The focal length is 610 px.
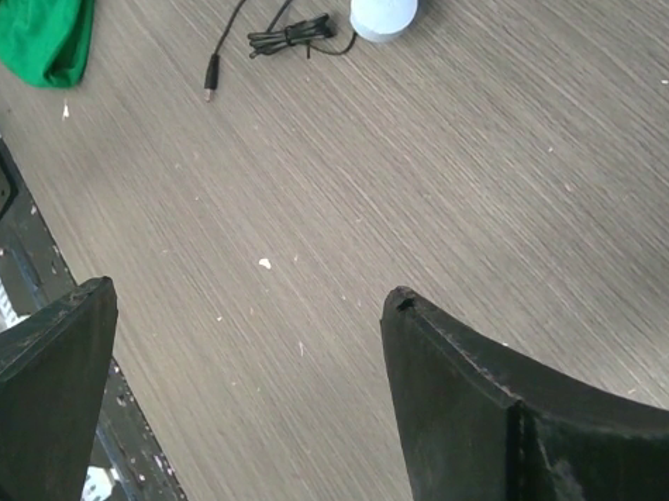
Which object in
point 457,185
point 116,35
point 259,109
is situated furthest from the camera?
point 116,35

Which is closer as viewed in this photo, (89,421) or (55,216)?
(89,421)

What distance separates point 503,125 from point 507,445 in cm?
28.6

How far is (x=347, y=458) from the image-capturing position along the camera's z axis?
0.408 metres

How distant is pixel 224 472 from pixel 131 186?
0.247 m

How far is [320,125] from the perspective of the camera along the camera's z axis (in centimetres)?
40.5

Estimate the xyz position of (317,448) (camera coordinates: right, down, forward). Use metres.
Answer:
(-0.013, 0.134, 0.420)

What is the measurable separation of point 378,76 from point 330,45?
43mm

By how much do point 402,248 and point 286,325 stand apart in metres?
0.104

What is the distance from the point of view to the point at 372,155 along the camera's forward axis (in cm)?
38.6

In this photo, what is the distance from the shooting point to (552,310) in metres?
0.336

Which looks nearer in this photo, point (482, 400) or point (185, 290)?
point (482, 400)

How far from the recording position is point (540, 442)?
73mm

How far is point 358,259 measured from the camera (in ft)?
1.298

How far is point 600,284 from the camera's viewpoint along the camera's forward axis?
32.4cm

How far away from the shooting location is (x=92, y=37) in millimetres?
529

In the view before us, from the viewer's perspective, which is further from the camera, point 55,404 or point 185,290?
point 185,290

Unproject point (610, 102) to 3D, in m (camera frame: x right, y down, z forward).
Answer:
(0.135, -0.074, 0.316)

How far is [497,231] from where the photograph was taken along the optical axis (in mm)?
349

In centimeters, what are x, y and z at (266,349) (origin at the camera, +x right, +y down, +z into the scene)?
(-5.0, 7.1, 43.9)

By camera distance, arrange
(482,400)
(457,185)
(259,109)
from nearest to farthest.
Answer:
(482,400)
(457,185)
(259,109)

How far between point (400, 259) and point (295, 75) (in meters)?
0.146

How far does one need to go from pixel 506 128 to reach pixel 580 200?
2.14 inches
